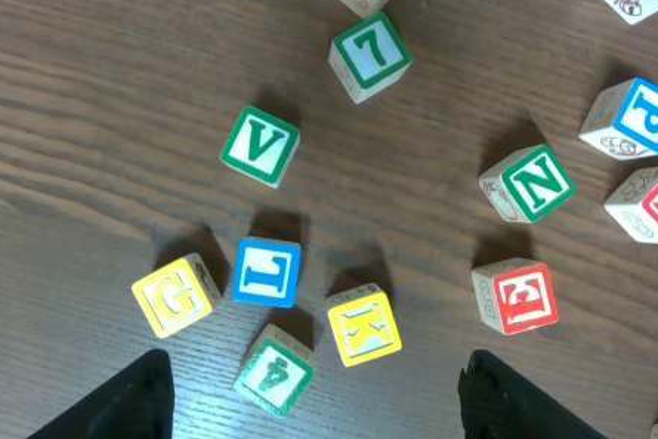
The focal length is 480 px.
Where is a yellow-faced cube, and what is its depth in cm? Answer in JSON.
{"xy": [178, 291], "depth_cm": 23.1}
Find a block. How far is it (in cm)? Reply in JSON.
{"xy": [371, 59], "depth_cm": 23.5}
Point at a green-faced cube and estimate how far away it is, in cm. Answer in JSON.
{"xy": [528, 186], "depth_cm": 23.7}
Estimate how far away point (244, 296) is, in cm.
23.2
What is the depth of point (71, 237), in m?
0.259
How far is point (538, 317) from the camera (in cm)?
23.7
